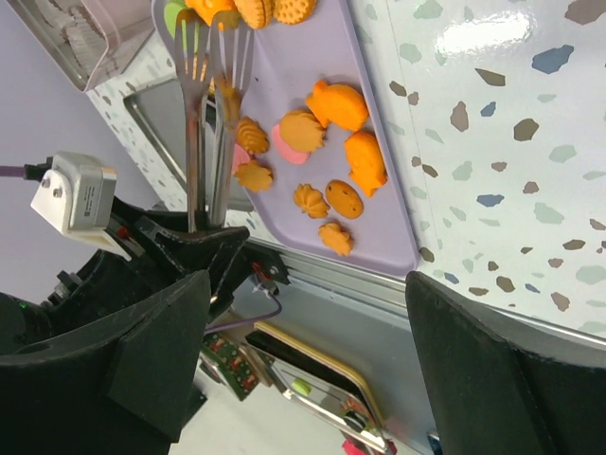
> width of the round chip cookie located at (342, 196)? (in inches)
1.7 in
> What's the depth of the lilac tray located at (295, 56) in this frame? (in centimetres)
28.5 cm
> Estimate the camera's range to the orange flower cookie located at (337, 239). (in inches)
15.7 in
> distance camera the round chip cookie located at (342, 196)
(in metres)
0.354 m
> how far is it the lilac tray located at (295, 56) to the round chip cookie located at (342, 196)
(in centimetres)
12.9 cm
